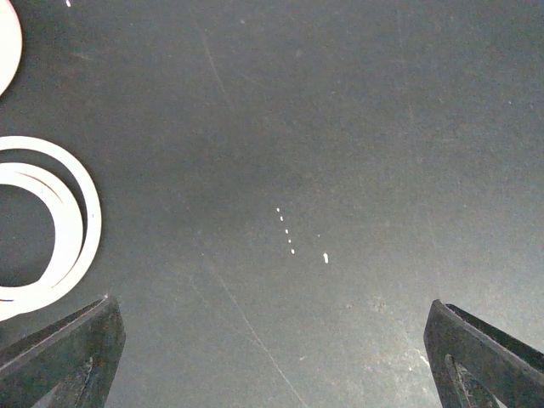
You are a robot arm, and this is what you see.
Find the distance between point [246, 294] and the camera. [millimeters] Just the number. 202
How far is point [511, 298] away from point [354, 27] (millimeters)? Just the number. 199
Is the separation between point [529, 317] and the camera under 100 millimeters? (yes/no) No.
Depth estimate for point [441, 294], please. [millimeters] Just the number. 206
